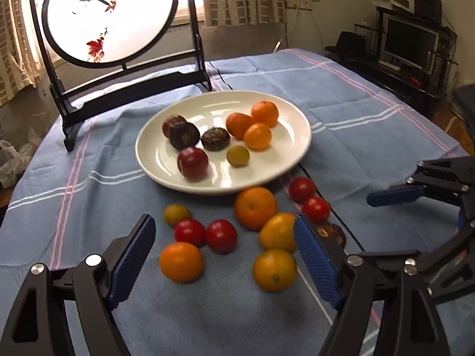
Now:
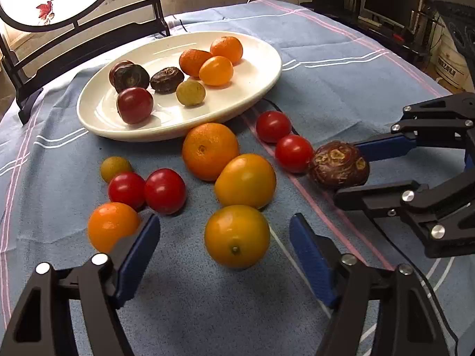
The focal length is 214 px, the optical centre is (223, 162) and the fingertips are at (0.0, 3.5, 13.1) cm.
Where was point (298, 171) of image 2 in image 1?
[318, 221]
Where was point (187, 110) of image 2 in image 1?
[234, 169]
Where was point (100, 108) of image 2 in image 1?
[157, 158]
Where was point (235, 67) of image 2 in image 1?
[272, 130]
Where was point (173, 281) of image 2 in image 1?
[224, 300]
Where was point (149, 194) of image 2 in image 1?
[210, 237]
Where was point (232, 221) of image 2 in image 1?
[274, 260]
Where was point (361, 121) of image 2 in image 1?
[371, 182]
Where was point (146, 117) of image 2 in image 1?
[203, 175]
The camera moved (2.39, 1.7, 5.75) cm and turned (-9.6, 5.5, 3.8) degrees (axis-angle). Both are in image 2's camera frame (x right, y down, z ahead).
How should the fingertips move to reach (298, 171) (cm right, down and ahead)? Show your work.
Match in image 1: (318, 221)
Lens distortion: too large to triangulate
Estimated depth ≈ 15.3 cm
Right of the camera ≈ 5.6 cm
Down from the camera ≈ 0.7 cm
Offset = (right, down, depth) − fingertips = (5.6, 0.7, 15.3) − (0.0, 3.5, 13.1) = (5.6, -2.8, 2.2) cm
Between the fingers? no
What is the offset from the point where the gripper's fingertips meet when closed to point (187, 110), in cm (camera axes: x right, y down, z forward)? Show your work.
Match in image 1: (234, 169)
Lens distortion: small
With the camera's turn undone = (234, 169) rotated by (9.6, -5.5, -3.8) degrees = (213, 133)
Parallax in x = 213 − 187 = 26 px
Pixels from centre = 213 − 223 = -10 px
Depth = (focal length × move right − pixels from centre × move ahead) / parallax = (214 × 2.39 − (-10) × 5.75) / 26 = (511.46 − (-57.5)) / 26 = 568.96 / 26 = 21.9 cm
Right of the camera ≈ -3.8 cm
Down from the camera ≈ -5.4 cm
Offset = (right, down, depth) − fingertips = (-3.8, -5.4, 21.9) − (0.0, 3.5, 13.1) = (-3.8, -8.9, 8.8) cm
Between the fingers? no
